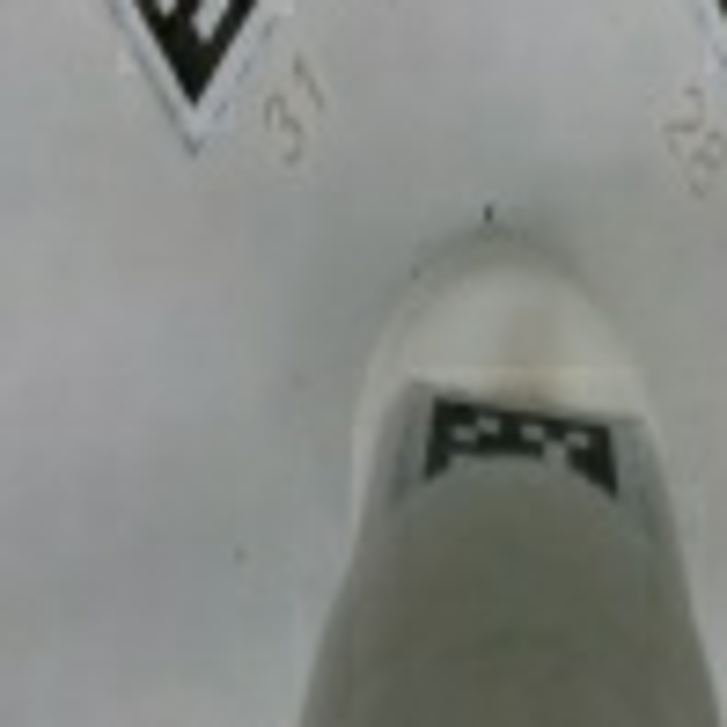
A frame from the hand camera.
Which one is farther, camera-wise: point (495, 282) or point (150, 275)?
point (150, 275)
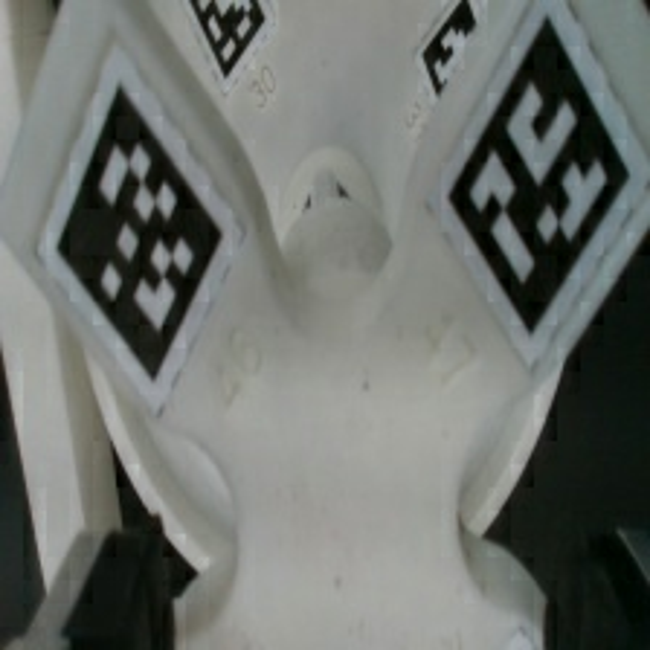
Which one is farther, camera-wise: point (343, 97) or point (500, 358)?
point (343, 97)
